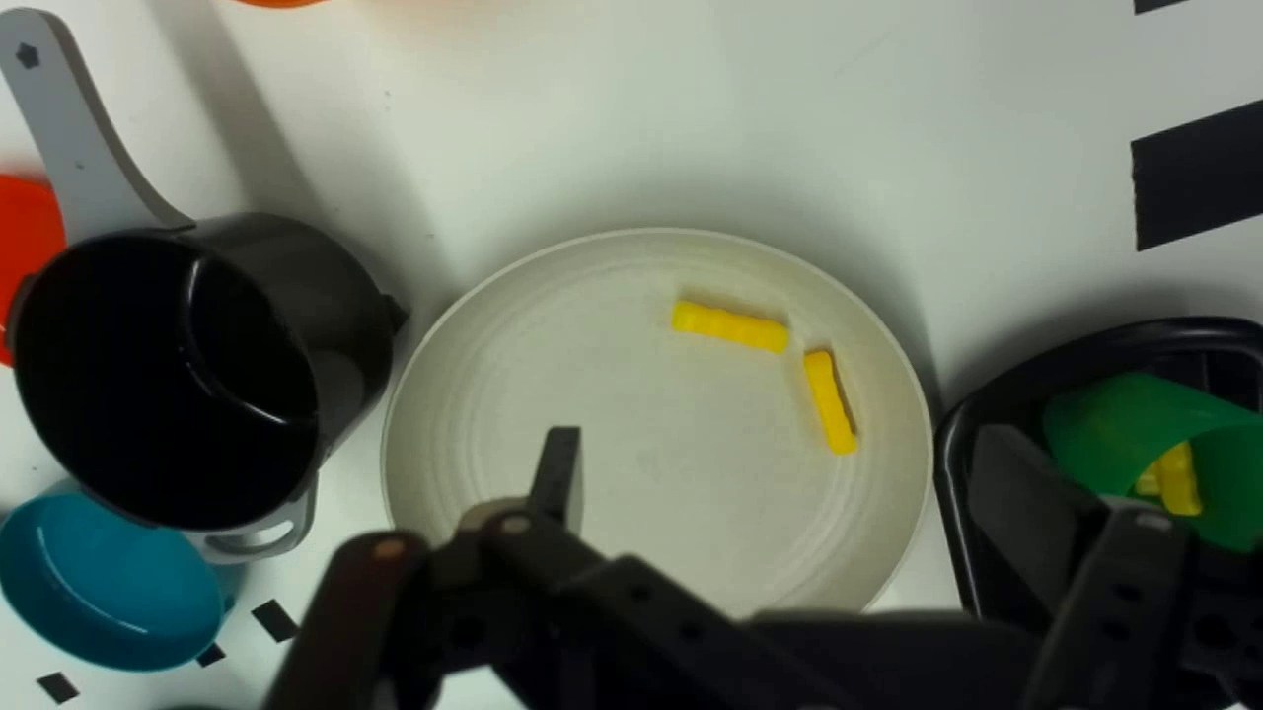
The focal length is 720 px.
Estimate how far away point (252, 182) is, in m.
0.313
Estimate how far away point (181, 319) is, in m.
0.325
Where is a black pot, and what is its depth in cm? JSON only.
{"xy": [287, 260], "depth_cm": 27.1}
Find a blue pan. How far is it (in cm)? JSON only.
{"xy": [110, 582], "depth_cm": 39.4}
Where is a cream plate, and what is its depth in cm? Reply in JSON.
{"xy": [612, 414], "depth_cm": 34.8}
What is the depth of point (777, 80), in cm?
29.4
